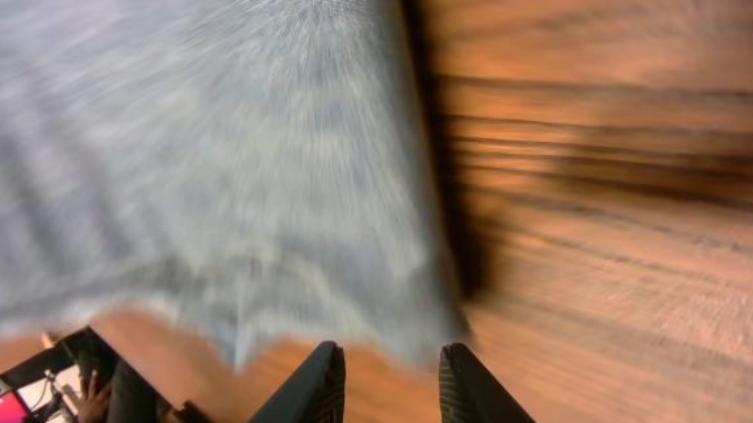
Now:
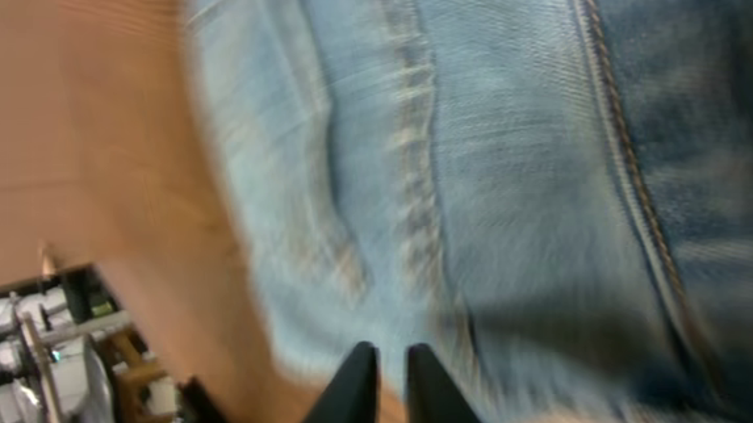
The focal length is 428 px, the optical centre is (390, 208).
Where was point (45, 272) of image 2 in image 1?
[47, 346]
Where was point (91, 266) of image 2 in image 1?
[91, 330]
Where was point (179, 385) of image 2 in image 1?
[176, 412]
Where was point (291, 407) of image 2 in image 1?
[252, 404]
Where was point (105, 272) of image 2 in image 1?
[101, 333]
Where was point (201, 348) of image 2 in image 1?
[183, 375]
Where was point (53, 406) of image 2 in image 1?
out of view
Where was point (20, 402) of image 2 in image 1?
out of view
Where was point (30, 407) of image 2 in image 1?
out of view
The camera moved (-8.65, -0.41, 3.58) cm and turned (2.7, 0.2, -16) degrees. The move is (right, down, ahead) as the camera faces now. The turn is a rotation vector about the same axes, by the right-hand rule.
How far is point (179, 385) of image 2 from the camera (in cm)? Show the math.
Match in image 1: (176, 412)
Lens distortion: small
With the camera's turn undone = (176, 412) rotated by (-2.7, -0.2, 16) degrees = (118, 368)
Shift in x = 118 − 179 = -61 px
Pixels from centre = 118 − 390 = -272 px
Depth = (focal length × move right − pixels from centre × move ahead) ÷ shift = (428 × (-8.65) − (-272) × 3.58) ÷ (-61) = (-3702.2 − (-973.76)) ÷ (-61) = -2728.44 ÷ (-61) = 44.7 cm
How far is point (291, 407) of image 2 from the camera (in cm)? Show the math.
Match in image 1: (252, 404)
Lens distortion: small
With the camera's turn undone = (252, 404) rotated by (-2.7, -0.2, 16) degrees = (195, 382)
Shift in x = 195 − 291 = -96 px
Pixels from centre = 195 − 390 = -195 px
Depth = (focal length × move right − pixels from centre × move ahead) ÷ shift = (428 × (-8.65) − (-195) × 3.58) ÷ (-96) = (-3702.2 − (-698.1)) ÷ (-96) = -3004.1 ÷ (-96) = 31.3 cm
